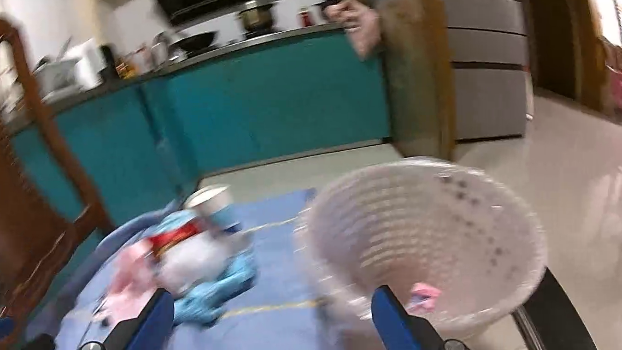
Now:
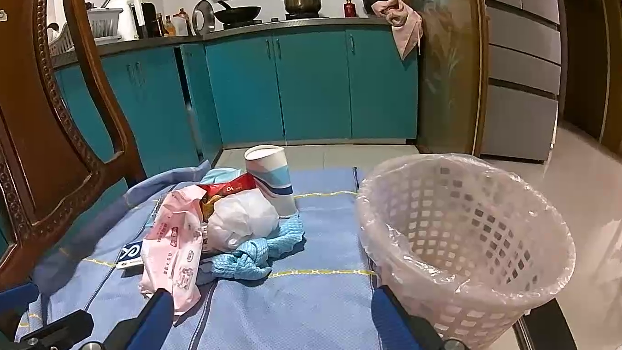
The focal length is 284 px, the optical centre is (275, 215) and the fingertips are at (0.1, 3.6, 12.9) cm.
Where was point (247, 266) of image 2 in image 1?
[198, 309]
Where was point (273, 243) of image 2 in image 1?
[221, 284]
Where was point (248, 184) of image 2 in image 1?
[197, 228]
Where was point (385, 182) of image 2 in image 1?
[330, 205]
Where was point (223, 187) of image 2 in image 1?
[173, 236]
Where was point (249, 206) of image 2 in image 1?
[194, 253]
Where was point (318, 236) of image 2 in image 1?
[270, 270]
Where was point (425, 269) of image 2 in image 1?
[359, 301]
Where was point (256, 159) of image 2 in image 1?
[200, 204]
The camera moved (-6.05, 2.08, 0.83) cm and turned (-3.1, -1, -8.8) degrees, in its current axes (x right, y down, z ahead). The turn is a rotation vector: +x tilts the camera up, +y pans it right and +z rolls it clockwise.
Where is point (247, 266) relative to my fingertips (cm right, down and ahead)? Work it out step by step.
In image 1: (198, 309)
Lens distortion: too large to triangulate
Depth by eye ≈ 27.5 cm
Right of the camera = (x − centre x) × depth / focal length = (247 − 275) × 27.5 / 284 = -2.7 cm
Down from the camera = (y − centre y) × depth / focal length = (266 − 215) × 27.5 / 284 = 4.9 cm
From the fingertips = (right, down, depth) − fingertips = (-2.7, 4.9, 27.5) − (0.1, 3.6, 12.9) = (-2.8, 1.3, 14.6) cm
Between the fingers? no
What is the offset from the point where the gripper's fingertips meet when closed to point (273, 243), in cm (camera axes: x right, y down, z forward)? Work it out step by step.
In image 1: (221, 284)
Lens distortion: small
With the camera's turn undone = (221, 284) rotated by (3.1, 1, 8.8) degrees = (218, 259)
Disparity in x = 218 − 273 = -55 px
Pixels from centre = 218 − 275 = -57 px
Depth = (focal length × move right − pixels from centre × move ahead) / disparity = (284 × (-6.05) − (-57) × 0.83) / (-55) = (-1718.2 − (-47.31)) / (-55) = -1670.89 / (-55) = 30.4 cm
Right of the camera = (x − centre x) × depth / focal length = (273 − 275) × 30.4 / 284 = -0.2 cm
Down from the camera = (y − centre y) × depth / focal length = (243 − 215) × 30.4 / 284 = 3.0 cm
From the fingertips = (right, down, depth) − fingertips = (-0.2, 3.0, 30.4) − (0.1, 3.6, 12.9) = (-0.3, -0.6, 17.5) cm
Between the fingers? no
